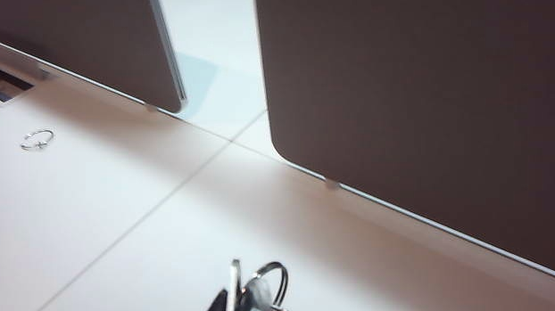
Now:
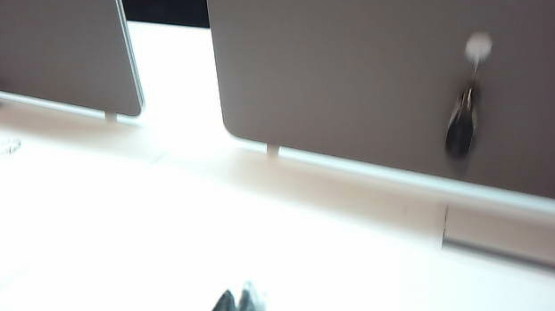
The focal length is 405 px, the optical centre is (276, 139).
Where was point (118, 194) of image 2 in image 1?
[138, 224]
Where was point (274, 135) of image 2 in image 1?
[333, 165]
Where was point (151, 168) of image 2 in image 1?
[182, 188]
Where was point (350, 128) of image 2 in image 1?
[441, 183]
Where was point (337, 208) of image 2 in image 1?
[409, 296]
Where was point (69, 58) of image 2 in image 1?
[100, 38]
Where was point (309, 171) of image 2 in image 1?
[376, 220]
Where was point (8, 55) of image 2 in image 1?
[44, 26]
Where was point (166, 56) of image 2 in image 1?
[228, 16]
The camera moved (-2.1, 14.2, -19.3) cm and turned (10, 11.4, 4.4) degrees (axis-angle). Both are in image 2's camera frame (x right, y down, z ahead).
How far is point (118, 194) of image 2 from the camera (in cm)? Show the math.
Same point in image 1: (138, 224)
Lens distortion: small
With the camera's turn undone = (138, 224) rotated by (-10, -11.4, -4.4) degrees = (39, 330)
Disparity in y = 330 - 194 = 136 px
Pixels from centre = 330 - 139 = 191 px
Depth = (focal length * move down - pixels from centre * move ahead) / disparity = (405 * 14.2 - 191 * (-19.3)) / 136 = (5751 - (-3686.3)) / 136 = 9437.3 / 136 = 69.4 cm
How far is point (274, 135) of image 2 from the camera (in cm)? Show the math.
Same point in image 1: (333, 165)
Lens distortion: small
With the camera's turn undone = (333, 165) rotated by (-10, -11.4, -4.4) degrees = (257, 236)
Disparity in y = 236 - 135 = 101 px
Pixels from centre = 236 - 139 = 97 px
Depth = (focal length * move down - pixels from centre * move ahead) / disparity = (405 * 14.2 - 97 * (-19.3)) / 101 = (5751 - (-1872.1)) / 101 = 7623.1 / 101 = 75.5 cm
